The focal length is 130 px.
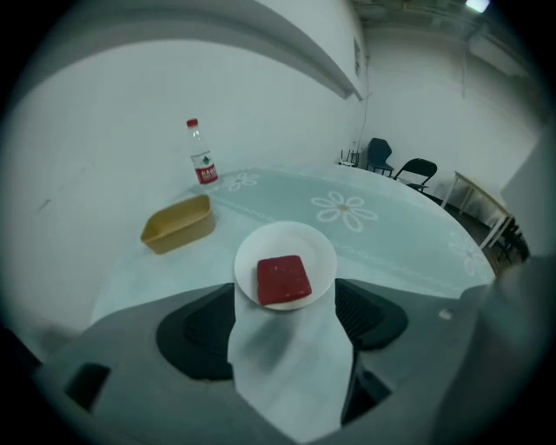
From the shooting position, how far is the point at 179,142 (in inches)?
13.74

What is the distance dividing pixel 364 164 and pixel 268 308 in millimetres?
2667

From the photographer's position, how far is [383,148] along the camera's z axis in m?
1.631

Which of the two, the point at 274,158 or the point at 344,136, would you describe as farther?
the point at 344,136

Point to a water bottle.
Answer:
[201,156]

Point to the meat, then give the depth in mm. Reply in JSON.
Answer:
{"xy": [283, 281], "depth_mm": 150}

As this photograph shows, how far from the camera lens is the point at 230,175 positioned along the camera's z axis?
509mm

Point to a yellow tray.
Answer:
[178,224]

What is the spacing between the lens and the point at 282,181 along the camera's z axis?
1.417 ft

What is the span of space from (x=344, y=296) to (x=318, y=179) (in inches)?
16.72

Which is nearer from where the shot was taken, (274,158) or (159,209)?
(159,209)

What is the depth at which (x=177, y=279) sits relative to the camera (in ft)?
0.575

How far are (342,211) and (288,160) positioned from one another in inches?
27.70

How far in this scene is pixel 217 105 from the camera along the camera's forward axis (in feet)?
1.254

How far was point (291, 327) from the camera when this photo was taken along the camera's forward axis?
126 millimetres

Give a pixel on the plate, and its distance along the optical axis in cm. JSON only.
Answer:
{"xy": [288, 233], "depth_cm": 23.6}

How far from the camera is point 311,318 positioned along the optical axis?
0.132m

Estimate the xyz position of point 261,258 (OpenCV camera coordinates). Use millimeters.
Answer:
(-29, 58, 199)

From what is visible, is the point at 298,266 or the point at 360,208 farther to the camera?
the point at 360,208

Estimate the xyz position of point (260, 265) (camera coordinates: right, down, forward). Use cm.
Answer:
(-2.6, 5.9, 16.9)

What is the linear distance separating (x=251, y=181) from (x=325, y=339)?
0.455 meters
